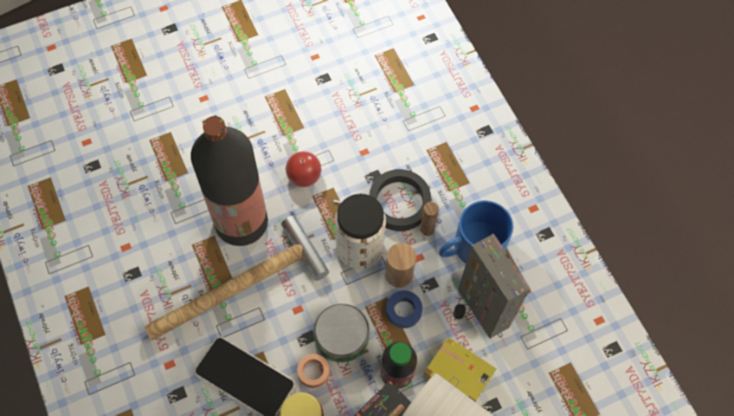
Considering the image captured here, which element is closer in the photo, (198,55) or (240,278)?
(240,278)

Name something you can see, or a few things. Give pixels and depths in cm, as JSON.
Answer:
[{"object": "box", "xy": [492, 286], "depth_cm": 123.6}]

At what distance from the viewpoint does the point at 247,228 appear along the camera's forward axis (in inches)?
54.16

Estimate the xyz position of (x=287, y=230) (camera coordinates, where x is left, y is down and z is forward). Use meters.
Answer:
(0.127, 0.035, 1.419)

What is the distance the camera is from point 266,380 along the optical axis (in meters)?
1.332

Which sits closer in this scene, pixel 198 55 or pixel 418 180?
pixel 418 180

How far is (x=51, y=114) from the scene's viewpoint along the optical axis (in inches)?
60.12

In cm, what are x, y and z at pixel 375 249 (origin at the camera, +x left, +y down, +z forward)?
(-1.3, 6.3, 135.4)

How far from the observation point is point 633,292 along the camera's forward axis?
2364 millimetres

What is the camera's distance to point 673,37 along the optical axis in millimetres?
2709

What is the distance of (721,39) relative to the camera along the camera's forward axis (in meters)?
2.709

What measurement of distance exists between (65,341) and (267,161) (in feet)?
1.410

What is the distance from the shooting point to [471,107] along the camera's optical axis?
154.5 centimetres

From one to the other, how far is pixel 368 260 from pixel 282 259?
0.135 meters

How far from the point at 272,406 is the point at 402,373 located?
206mm

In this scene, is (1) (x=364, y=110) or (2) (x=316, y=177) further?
(1) (x=364, y=110)

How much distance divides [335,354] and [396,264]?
163 mm

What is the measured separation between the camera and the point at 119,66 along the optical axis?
157.0 centimetres
